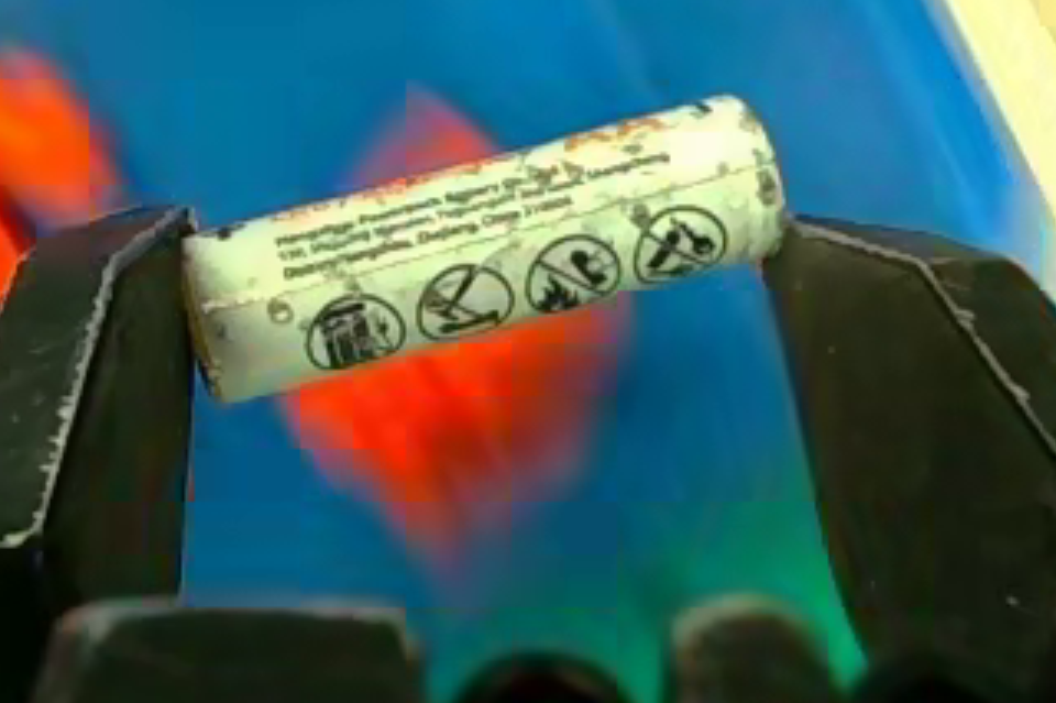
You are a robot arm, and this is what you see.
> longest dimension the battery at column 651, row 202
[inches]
I make the battery at column 651, row 202 about 1.9 inches.
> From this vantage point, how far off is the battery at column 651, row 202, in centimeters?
Its depth is about 10.1 centimeters.
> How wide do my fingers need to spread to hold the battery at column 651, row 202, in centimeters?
About 1.3 centimeters.
